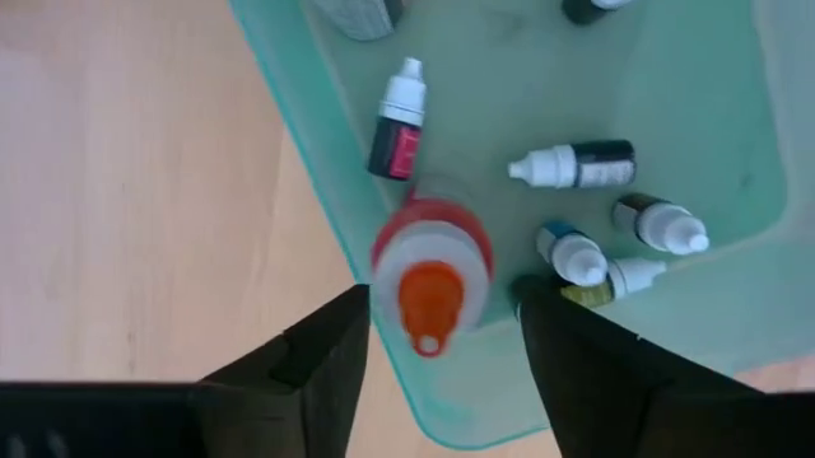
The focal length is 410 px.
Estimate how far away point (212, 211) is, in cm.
19.6
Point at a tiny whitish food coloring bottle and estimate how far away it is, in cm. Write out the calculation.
Position in the image: (664, 224)
Edge pixels: (652, 247), (671, 203)
Size in the image = sqrt((671 - 652)^2 + (247 - 203)^2) = 48 px
Actual size: about 1.8 cm
Distance from the camera = focal length * actual size / size in the image = 410 * 1.8 / 48 = 15.4 cm
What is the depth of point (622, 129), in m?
0.176
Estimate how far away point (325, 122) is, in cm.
18.2
